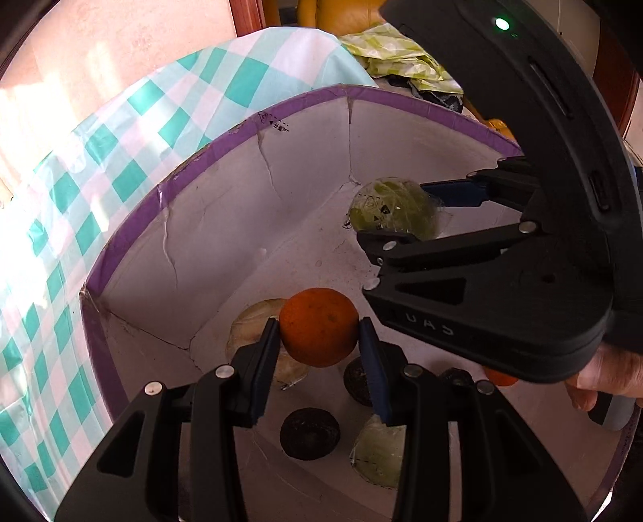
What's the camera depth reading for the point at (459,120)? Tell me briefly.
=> Depth: 13.6 cm.
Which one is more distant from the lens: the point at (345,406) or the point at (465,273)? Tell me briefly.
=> The more distant is the point at (345,406).
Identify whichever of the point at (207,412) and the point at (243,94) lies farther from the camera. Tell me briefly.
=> The point at (243,94).
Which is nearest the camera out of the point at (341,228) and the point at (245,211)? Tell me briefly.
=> Should be the point at (245,211).
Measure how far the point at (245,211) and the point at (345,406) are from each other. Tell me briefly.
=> It comes to 16.3 cm.
